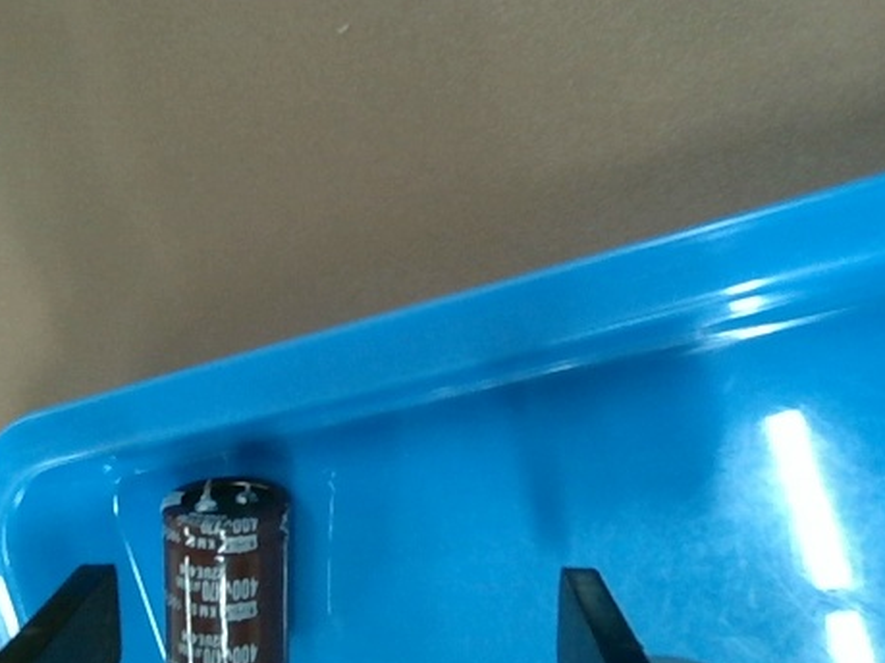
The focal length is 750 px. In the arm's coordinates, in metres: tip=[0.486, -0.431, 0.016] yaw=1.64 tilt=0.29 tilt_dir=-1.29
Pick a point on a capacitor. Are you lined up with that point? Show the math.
Capacitor: pixel (226, 588)
Where the gripper would land: (371, 561)
Gap right in the image ~ -0.025 m
Gap up in the image ~ 0.004 m
Image right, in the arm's axes = (cos(yaw), sin(yaw)) = (cos(1.64), sin(1.64)) = (-0.069, 0.998)
Image up, in the arm's axes = (-sin(yaw), cos(yaw)) = (-0.998, -0.069)
Move = gap right * image right + gap up * image up = -0.025 * (-0.069, 0.998) + 0.004 * (-0.998, -0.069) = (-0.002, -0.025) m
Goal = tip + move = (0.486, -0.431) + (-0.002, -0.025) = (0.484, -0.456) m
Length of the move = sqrt((-0.002)**2 + (-0.025)**2) = 0.025 m
Lined up (within 0.02 m)? 0.025 >= 0.02, so no
